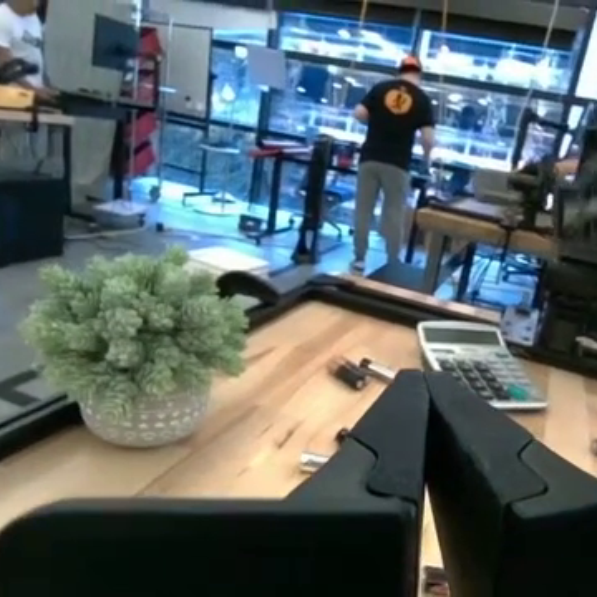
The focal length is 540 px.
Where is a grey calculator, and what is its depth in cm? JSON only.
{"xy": [465, 350], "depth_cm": 66.0}
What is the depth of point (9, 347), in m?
2.367
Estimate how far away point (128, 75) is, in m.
4.119
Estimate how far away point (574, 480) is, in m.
0.063
